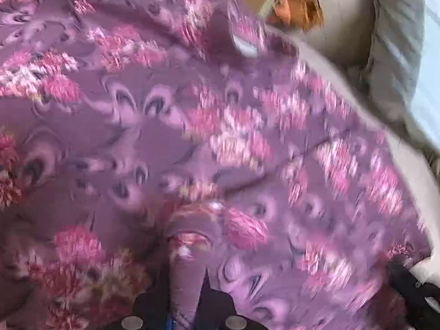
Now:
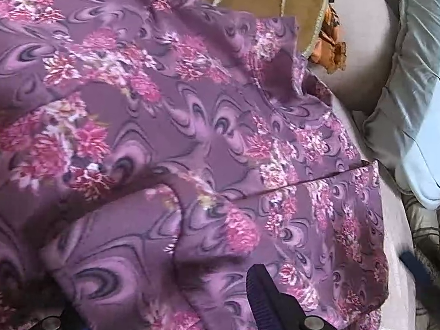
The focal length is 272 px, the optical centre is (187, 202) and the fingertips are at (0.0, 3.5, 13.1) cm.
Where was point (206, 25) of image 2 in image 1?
[130, 12]
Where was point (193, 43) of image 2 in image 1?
[122, 33]
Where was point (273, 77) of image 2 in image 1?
[215, 42]
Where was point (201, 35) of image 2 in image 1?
[130, 22]
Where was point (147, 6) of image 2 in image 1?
[70, 12]
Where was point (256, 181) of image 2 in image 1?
[206, 157]
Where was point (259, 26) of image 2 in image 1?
out of view
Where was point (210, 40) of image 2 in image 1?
[140, 24]
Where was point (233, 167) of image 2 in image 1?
[173, 147]
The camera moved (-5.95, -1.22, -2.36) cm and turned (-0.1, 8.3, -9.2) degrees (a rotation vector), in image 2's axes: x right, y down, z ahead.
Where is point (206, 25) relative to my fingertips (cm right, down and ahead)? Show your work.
Match in image 1: (130, 12)
Lens distortion: too large to triangulate
Depth by eye: about 18.9 cm
Right of the camera: about 1.6 cm
Down from the camera: about -14.5 cm
From the fingertips = (right, down, depth) - fingertips = (1.6, -14.5, 18.9) - (0.0, 3.5, 13.1) = (1.6, -18.0, 5.8) cm
Would closing now pinch that exact spot? no
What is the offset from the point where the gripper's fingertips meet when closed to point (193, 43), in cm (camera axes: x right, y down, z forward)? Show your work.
Match in image 1: (122, 33)
Lens distortion: too large to triangulate
Depth by eye: about 19.2 cm
Right of the camera: about 0.5 cm
Down from the camera: about -12.8 cm
From the fingertips = (right, down, depth) - fingertips = (0.5, -12.8, 19.2) - (0.0, 3.5, 13.1) = (0.5, -16.3, 6.1) cm
Would closing now pinch that exact spot? no
